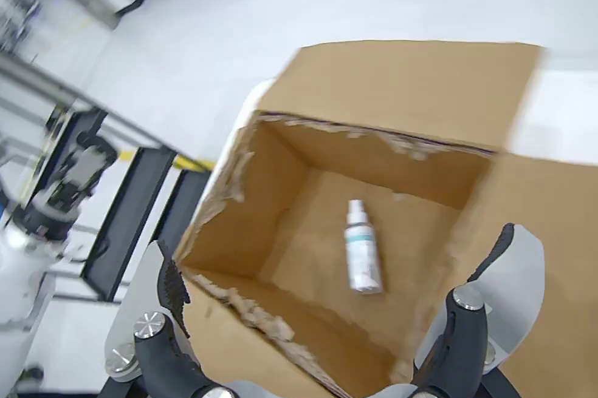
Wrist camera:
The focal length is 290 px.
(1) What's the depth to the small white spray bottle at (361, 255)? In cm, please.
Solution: Its depth is about 37.6 centimetres.
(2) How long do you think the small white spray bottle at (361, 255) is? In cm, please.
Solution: 12.8 centimetres end to end.
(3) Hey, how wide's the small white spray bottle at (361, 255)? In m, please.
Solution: I'd put it at 0.041 metres.
